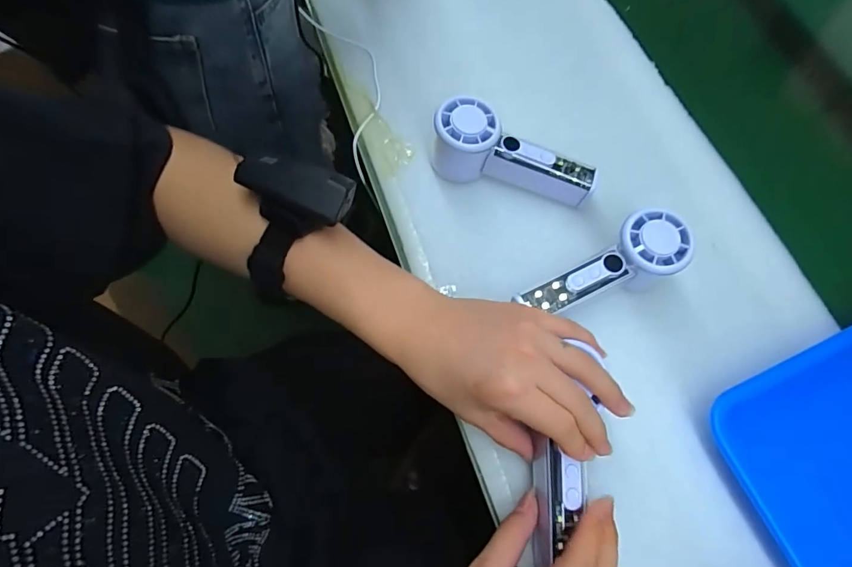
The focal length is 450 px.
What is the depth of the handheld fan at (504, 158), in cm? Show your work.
Opposite edges: (434, 135), (594, 169)
Physical size ≈ 15.0 cm
Apparent size = √((594 - 434)² + (169 - 135)²) = 164 px
Distance = focal length · physical size / apparent size = 450 · 15.0 / 164 = 41.2 cm
